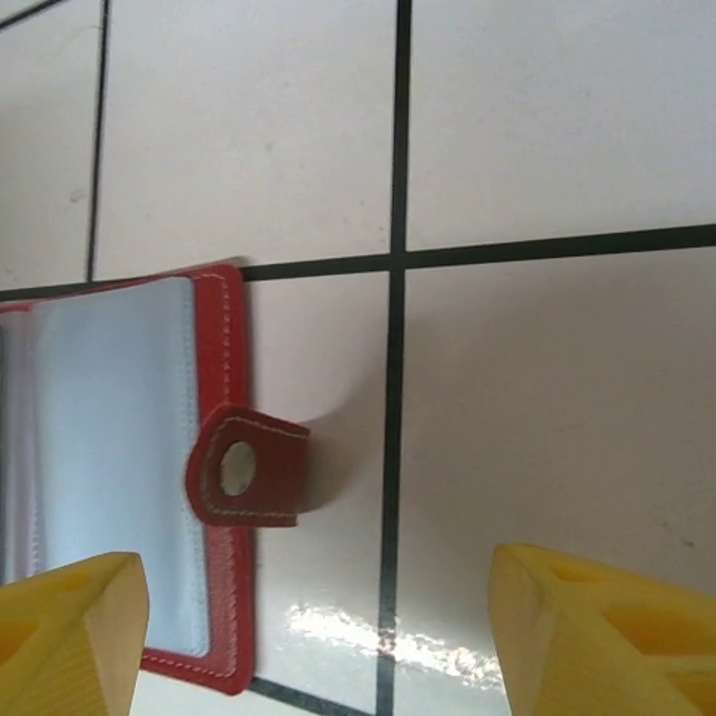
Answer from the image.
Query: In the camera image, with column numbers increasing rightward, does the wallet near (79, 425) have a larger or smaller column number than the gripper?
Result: smaller
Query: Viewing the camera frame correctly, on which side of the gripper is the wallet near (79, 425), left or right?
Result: left
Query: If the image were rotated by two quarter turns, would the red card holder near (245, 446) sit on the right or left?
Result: right
